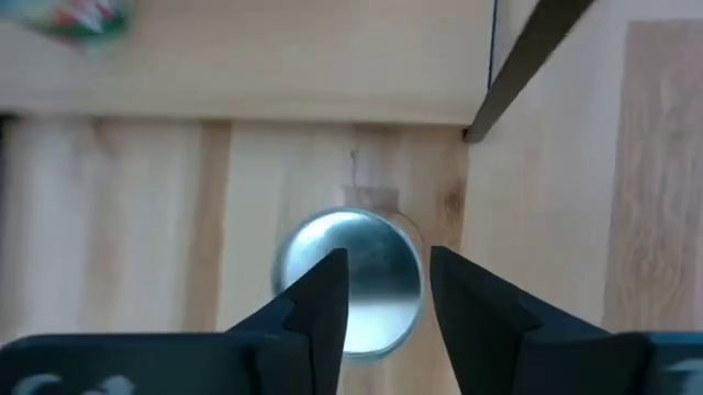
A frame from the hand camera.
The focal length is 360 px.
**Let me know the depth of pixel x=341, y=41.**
Depth: 8.4 in.

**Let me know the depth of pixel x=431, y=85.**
Depth: 7.9 in.

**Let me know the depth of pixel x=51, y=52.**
Depth: 10.3 in.

